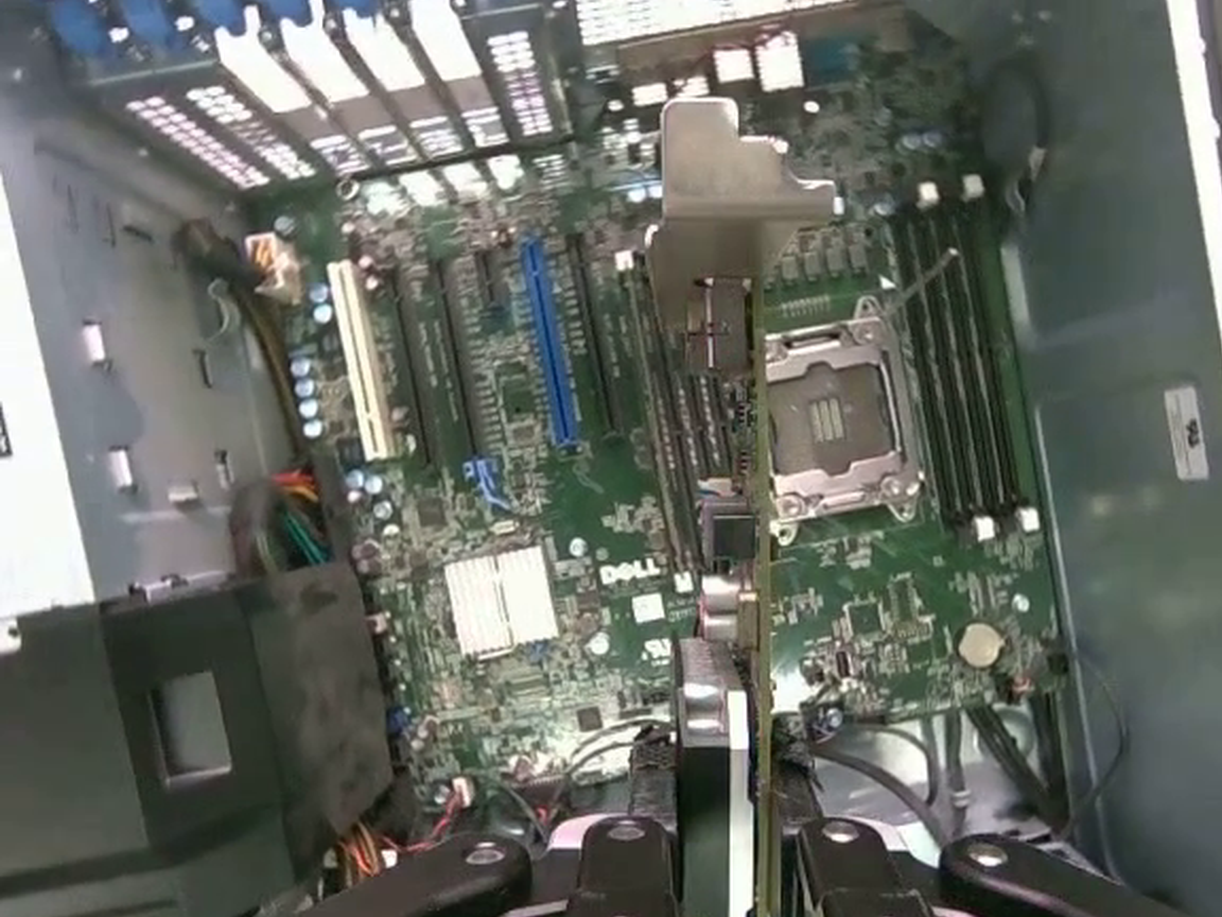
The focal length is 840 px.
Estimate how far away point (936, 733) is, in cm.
39.8
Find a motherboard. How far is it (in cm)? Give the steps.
Pixel: (525, 440)
Opposite edges: (349, 513), (1010, 350)
Size in the image = √((1010 - 349)² + (513 - 350)²) = 681 px
Real size ≈ 30.6 cm
Depth = focal length · real size / size in the image = 840 · 30.6 / 681 = 37.7 cm
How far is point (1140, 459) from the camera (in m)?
0.30
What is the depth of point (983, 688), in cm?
38.7
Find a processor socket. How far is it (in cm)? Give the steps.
Pixel: (845, 455)
Opposite edges: (823, 327), (851, 509)
Size in the image = √((851 - 823)² + (509 - 327)²) = 184 px
Real size ≈ 8.2 cm
Depth = focal length · real size / size in the image = 840 · 8.2 / 184 = 37.4 cm
